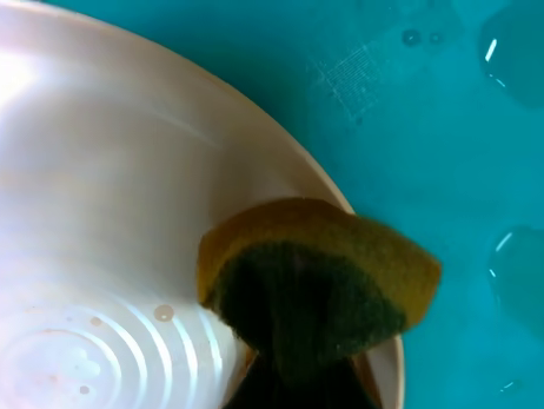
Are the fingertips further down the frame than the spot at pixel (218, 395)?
no
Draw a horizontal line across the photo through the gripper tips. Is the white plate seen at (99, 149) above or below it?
above
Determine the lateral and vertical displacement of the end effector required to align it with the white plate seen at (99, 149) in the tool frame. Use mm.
left: 51 millimetres, up: 45 millimetres
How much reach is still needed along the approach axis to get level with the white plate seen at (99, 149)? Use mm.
22 millimetres
